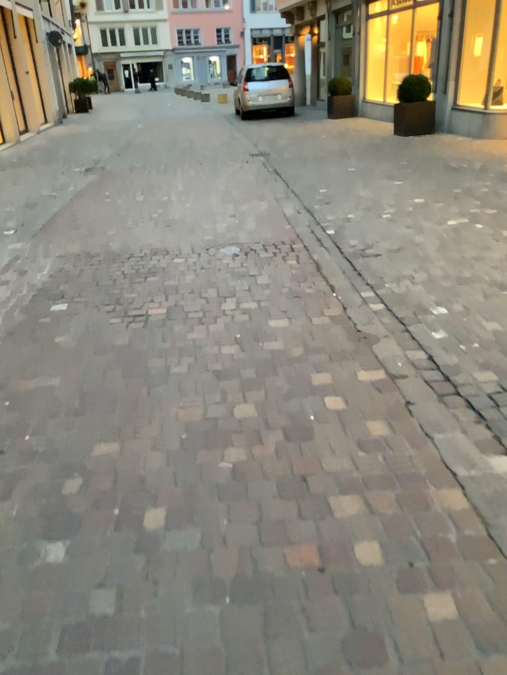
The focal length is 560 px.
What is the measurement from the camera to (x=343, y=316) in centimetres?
327

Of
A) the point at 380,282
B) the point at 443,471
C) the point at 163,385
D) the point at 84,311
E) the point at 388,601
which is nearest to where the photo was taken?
the point at 388,601

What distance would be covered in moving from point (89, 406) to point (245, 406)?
0.69 metres

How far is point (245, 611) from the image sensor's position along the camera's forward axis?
147 cm

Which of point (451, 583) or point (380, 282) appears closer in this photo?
point (451, 583)

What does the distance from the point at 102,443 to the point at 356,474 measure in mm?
990

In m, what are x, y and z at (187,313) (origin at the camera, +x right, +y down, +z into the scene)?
(-0.39, -0.10, 3.39)

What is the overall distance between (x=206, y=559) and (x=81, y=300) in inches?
96.5

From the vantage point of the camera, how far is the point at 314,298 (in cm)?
356

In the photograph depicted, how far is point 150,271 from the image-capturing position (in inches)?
165

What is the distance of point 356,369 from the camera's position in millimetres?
2674

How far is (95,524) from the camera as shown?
1803mm

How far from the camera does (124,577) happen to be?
5.25 feet

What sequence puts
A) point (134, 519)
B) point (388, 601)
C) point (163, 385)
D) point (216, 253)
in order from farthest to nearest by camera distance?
1. point (216, 253)
2. point (163, 385)
3. point (134, 519)
4. point (388, 601)

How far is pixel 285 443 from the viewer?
2160 millimetres

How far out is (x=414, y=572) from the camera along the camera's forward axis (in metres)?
1.58

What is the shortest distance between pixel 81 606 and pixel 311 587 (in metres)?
0.63

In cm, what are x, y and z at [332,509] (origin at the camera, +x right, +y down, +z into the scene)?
(26, 58, 182)

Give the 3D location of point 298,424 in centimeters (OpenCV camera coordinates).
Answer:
(19, 38, 227)

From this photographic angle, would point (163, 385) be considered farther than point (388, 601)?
Yes

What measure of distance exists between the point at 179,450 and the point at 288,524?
566 millimetres

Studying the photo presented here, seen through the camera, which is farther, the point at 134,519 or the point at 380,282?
the point at 380,282

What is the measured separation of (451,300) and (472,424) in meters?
1.33
